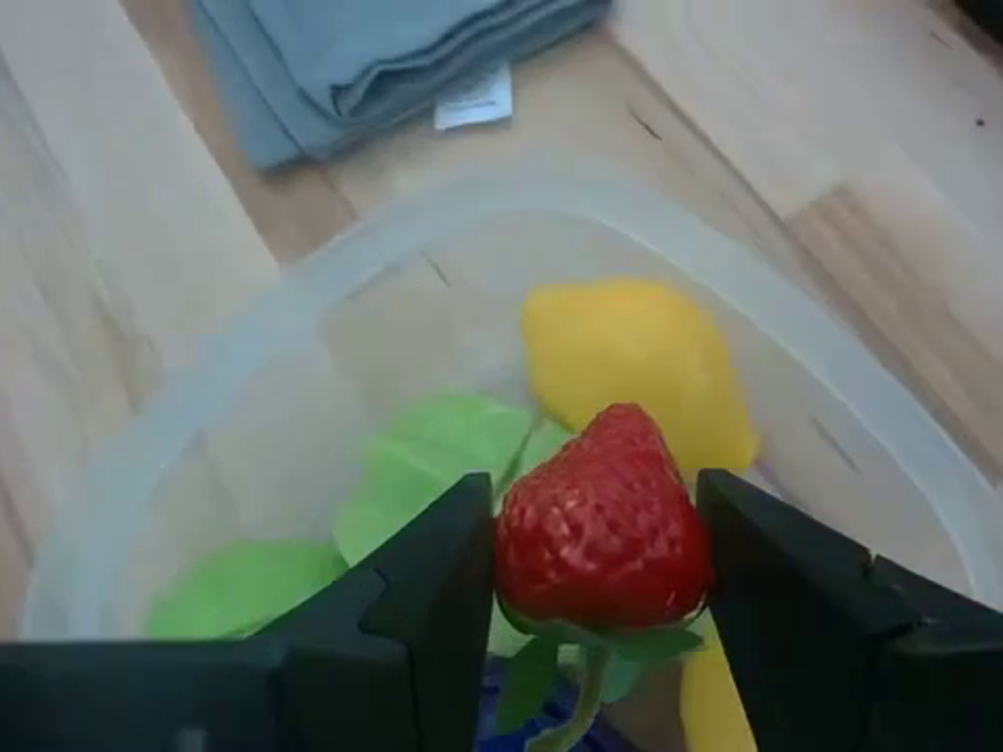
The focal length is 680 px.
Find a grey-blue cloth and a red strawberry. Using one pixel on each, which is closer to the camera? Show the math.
Grey-blue cloth: at (331, 65), depth ≈ 20.4 cm
Red strawberry: at (604, 567), depth ≈ 8.7 cm
Depths: 8.7 < 20.4
Answer: red strawberry
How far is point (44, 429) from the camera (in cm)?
19.6
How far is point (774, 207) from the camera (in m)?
0.20
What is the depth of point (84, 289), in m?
0.21
